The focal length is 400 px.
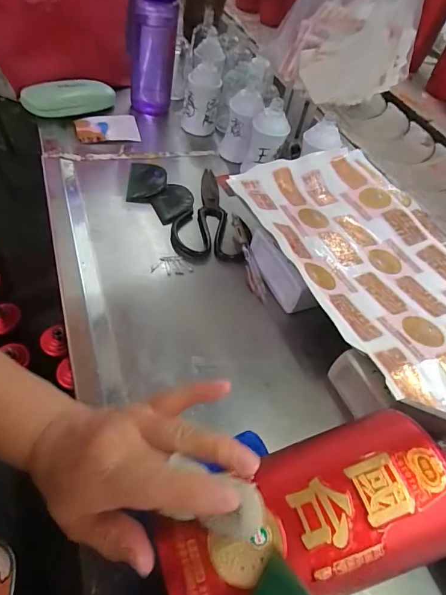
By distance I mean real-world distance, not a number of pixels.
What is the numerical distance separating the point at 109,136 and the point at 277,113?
0.855ft

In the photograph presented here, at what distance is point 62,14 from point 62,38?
0.037 metres

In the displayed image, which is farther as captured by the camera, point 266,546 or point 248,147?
point 248,147

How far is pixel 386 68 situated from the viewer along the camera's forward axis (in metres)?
0.512

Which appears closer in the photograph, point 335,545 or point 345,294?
point 335,545

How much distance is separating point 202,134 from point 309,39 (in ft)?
0.835

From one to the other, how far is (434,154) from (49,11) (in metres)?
0.670

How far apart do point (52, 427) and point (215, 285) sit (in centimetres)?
26.0

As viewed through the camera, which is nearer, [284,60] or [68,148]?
[284,60]

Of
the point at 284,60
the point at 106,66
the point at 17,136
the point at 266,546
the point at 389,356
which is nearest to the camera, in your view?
the point at 266,546

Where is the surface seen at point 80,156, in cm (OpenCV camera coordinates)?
(-21.2, -20.9, 58.8)

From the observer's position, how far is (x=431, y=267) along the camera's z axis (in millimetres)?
480

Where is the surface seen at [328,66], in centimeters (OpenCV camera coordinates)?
(13.1, -28.8, 50.2)

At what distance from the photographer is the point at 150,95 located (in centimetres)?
73.2

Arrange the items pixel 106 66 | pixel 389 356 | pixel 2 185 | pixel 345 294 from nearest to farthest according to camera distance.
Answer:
pixel 389 356 < pixel 345 294 < pixel 106 66 < pixel 2 185

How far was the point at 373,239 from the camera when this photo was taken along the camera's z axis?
0.505 metres

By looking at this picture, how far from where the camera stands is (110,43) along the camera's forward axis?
0.642 metres

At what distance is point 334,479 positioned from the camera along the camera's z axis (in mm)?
228

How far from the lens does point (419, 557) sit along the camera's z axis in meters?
0.231

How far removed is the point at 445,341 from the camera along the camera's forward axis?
0.401 meters

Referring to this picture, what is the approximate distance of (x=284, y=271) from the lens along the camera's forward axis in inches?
18.03

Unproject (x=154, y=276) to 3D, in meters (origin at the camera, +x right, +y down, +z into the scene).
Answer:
(-0.082, -0.025, 0.475)

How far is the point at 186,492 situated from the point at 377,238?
0.406 m
